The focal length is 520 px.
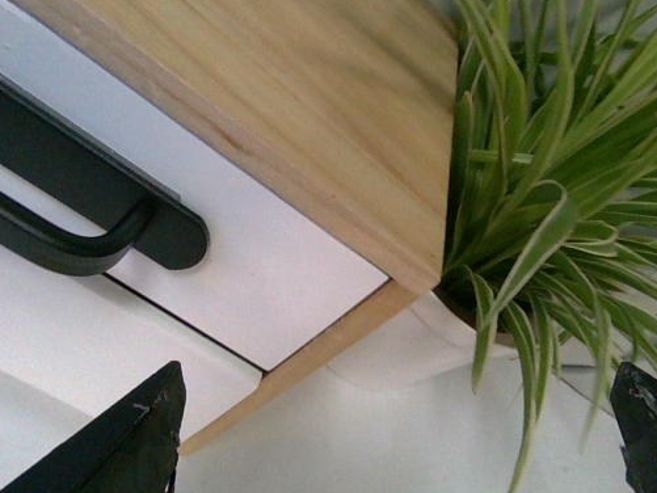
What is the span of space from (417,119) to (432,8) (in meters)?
0.171

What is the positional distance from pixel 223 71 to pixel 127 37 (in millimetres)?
29

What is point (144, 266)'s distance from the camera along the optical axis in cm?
19.2

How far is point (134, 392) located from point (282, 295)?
0.101 m

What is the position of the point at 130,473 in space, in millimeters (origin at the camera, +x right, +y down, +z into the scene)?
(-30, 34, 78)

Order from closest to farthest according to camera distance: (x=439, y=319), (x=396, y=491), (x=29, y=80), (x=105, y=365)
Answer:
1. (x=29, y=80)
2. (x=105, y=365)
3. (x=439, y=319)
4. (x=396, y=491)

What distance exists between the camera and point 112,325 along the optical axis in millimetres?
216

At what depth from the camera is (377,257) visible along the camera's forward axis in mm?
165

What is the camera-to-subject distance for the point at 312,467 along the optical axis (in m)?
0.352

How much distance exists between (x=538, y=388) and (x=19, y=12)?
26.1cm

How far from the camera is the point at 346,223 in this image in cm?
15.9

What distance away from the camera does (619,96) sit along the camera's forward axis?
0.275m

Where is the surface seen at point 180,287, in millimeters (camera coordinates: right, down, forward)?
(-55, 16, 196)

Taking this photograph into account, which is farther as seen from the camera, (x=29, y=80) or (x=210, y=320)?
(x=210, y=320)

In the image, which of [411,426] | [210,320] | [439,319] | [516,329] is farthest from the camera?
[411,426]

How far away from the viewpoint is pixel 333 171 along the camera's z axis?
167mm

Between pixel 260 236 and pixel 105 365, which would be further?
pixel 105 365

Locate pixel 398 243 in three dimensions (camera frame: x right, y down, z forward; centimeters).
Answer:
(2.2, -0.1, 16.6)

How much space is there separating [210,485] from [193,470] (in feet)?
0.045

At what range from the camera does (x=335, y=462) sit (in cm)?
36.5

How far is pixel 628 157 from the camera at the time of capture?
259 mm

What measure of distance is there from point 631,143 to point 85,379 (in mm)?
295

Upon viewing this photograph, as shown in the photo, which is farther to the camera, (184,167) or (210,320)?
(210,320)
